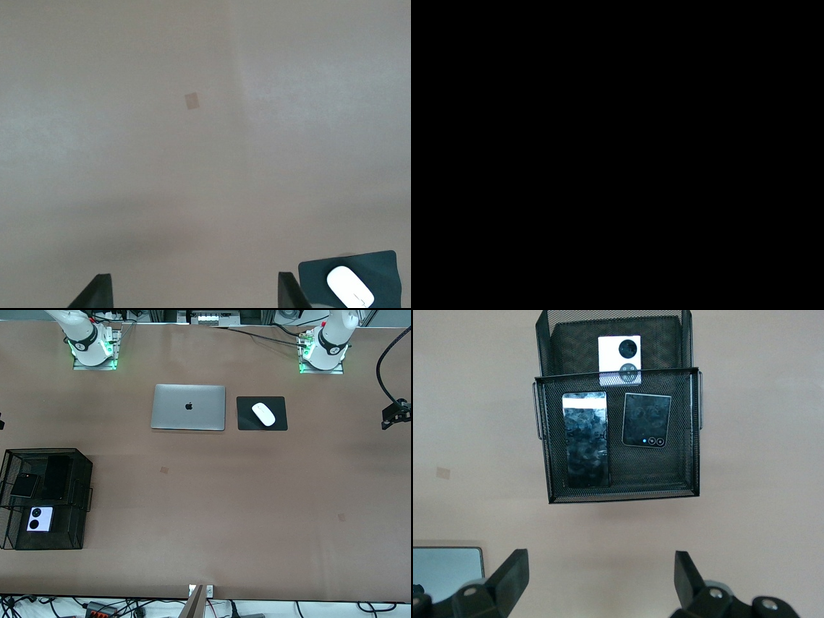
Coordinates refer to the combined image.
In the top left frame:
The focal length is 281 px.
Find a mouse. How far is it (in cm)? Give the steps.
Position in the image: (349, 289)
Endpoints: (338, 298), (361, 280)
Apparent size = sqrt((361 - 338)**2 + (298 - 280)**2) = 29 px
True size ~ 5.8 cm
Distance = focal length * true size / apparent size = 281 * 5.8 / 29 = 56.2 cm
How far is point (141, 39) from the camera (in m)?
0.53
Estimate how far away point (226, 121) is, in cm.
55.1
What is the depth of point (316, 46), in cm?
53.5
